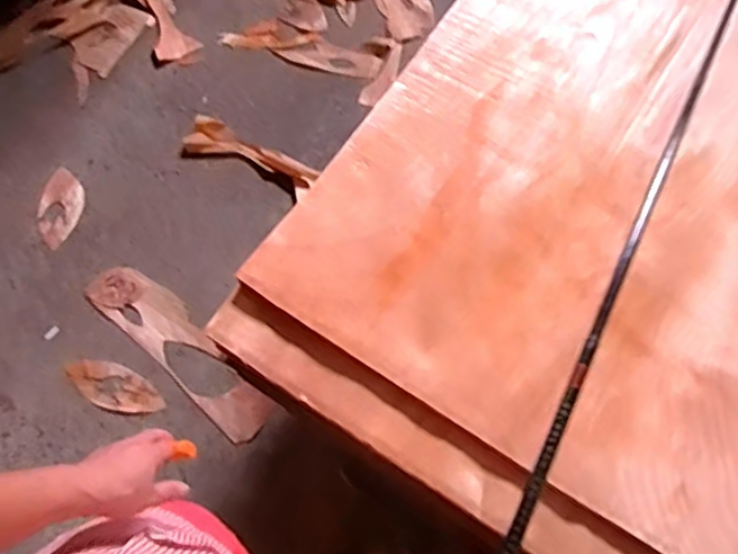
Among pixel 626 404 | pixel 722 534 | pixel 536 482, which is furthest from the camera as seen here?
pixel 626 404

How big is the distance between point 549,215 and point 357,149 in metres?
0.357

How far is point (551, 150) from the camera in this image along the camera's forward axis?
1.206 m

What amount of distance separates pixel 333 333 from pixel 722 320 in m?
0.627

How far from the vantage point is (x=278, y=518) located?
1323 millimetres

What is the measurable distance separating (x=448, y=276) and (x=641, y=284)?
0.324m

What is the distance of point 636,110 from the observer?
1.241 metres

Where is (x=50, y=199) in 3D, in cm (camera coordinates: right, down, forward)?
(-76.2, -18.4, 162.3)

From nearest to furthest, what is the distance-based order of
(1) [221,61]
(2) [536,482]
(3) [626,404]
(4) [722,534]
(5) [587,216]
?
(2) [536,482] < (4) [722,534] < (3) [626,404] < (5) [587,216] < (1) [221,61]

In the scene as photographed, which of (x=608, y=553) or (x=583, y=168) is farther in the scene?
(x=583, y=168)

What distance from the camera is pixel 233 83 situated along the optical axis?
175.1 centimetres

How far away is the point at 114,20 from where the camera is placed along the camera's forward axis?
1.812 meters

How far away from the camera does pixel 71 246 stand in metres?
1.590

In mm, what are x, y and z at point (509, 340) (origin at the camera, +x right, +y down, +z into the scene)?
(222, 101, 1076)

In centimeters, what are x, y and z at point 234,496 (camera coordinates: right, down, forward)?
(-26.8, 43.7, 135.5)

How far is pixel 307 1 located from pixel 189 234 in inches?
28.46

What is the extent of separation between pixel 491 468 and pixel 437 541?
31.2 centimetres

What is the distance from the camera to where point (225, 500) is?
53.38 inches

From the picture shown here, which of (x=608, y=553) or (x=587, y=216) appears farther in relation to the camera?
(x=587, y=216)

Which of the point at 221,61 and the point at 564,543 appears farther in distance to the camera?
the point at 221,61

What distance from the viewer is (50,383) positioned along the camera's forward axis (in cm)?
148.1

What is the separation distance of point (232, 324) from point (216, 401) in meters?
0.412

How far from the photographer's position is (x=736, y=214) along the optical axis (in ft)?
3.819
